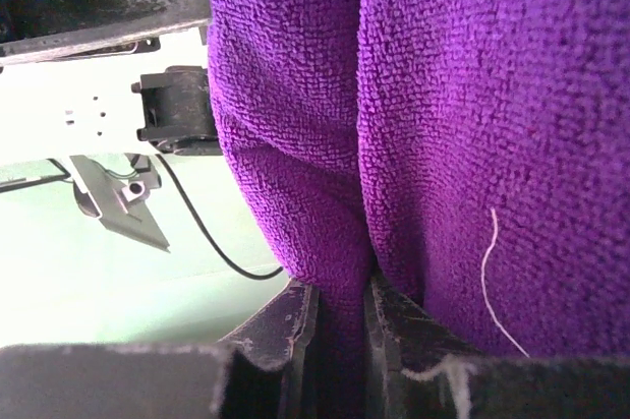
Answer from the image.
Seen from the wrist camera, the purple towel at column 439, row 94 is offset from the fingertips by 0.8 inches to the right.
